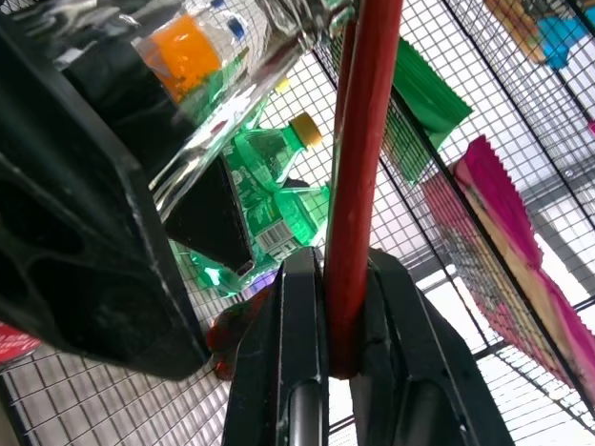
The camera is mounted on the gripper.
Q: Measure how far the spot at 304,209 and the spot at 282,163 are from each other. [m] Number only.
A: 0.046
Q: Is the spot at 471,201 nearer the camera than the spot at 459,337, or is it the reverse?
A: spot at 459,337
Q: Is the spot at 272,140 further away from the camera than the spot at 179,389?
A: Yes.
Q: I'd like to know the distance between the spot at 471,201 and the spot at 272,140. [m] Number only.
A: 0.184
